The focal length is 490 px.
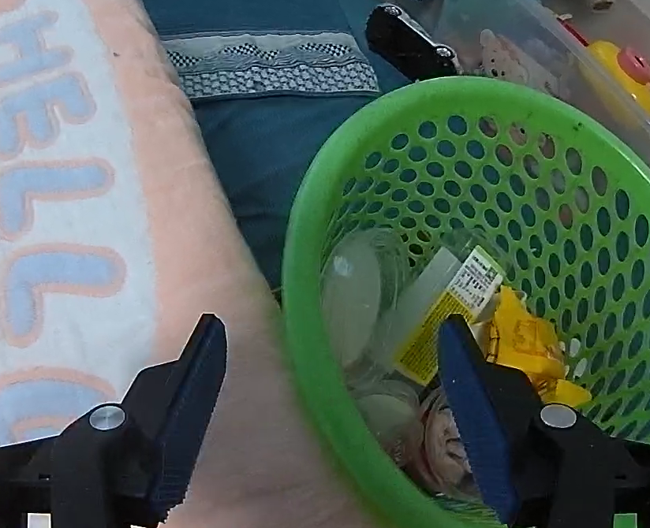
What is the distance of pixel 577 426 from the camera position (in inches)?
2.94

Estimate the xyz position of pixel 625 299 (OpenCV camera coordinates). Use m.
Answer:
(0.214, 0.031, 0.300)

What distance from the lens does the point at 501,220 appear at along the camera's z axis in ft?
1.167

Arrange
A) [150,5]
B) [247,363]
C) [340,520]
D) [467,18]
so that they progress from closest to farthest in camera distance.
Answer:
1. [340,520]
2. [247,363]
3. [467,18]
4. [150,5]

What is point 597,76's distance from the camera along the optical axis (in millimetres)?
470

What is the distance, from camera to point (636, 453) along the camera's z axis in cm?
6.9

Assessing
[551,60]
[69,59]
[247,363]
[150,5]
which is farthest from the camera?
[150,5]

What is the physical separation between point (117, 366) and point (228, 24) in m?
0.722

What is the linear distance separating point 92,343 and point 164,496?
11.1 cm

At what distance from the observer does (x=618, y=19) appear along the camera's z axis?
0.648m

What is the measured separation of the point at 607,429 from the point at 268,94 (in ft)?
1.929

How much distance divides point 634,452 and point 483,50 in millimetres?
681

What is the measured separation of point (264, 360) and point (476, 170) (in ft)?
0.707

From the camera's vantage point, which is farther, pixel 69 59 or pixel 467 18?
pixel 467 18

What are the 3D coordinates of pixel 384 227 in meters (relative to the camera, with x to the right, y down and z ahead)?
(0.043, -0.026, 0.348)

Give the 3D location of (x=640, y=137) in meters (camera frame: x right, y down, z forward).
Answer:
(0.371, -0.137, 0.466)

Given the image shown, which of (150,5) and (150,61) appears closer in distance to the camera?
(150,61)

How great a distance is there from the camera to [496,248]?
37.8 centimetres

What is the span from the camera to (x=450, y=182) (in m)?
0.328

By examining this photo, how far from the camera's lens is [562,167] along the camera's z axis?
300 millimetres

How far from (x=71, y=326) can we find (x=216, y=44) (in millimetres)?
652

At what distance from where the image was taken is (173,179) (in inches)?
8.05

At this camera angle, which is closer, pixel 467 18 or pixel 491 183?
pixel 491 183
